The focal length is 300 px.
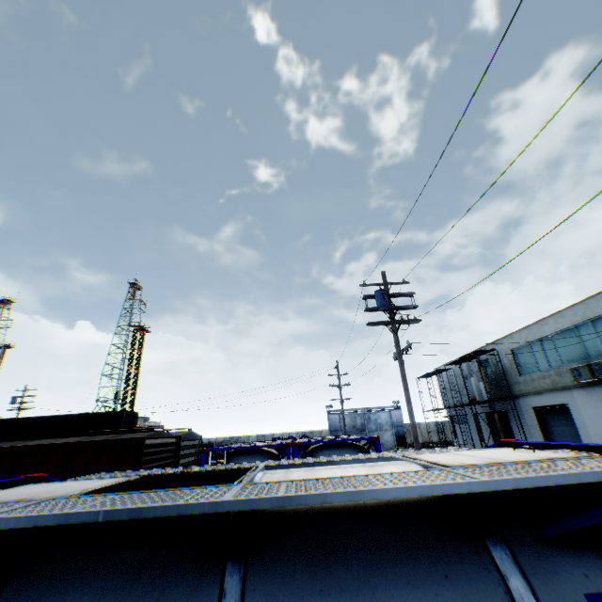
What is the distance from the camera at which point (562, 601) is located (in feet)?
5.42

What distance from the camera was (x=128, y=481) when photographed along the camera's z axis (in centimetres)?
324

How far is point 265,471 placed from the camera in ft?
10.2

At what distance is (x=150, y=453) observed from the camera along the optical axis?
11.3m

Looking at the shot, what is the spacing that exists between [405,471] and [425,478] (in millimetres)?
332

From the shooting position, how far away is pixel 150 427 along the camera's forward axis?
39.9 feet

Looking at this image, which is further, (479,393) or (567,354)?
(479,393)

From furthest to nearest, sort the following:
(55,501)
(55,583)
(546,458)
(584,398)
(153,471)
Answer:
(584,398) → (153,471) → (546,458) → (55,501) → (55,583)

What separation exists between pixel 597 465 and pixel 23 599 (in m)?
3.73

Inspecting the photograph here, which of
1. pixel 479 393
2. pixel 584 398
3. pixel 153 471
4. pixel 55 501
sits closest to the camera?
pixel 55 501

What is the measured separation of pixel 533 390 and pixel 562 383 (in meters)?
2.91

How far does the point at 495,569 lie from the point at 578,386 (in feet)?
84.7

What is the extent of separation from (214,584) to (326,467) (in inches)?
57.7

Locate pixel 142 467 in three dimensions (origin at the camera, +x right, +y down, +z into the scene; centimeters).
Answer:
(-549, 578, 1042)

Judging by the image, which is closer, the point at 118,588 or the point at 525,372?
the point at 118,588

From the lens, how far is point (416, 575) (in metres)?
1.76

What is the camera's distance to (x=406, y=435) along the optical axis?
46031 millimetres

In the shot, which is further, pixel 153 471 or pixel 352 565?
pixel 153 471

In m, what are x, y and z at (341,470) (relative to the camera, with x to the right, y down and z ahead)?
(0.38, 1.58, 2.80)

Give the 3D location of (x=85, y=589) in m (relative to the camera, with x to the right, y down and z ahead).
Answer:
(-1.26, 1.69, 1.76)

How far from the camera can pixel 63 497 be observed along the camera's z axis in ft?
7.55

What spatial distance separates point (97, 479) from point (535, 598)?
163 inches

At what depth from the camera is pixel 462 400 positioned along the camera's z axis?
3462 cm
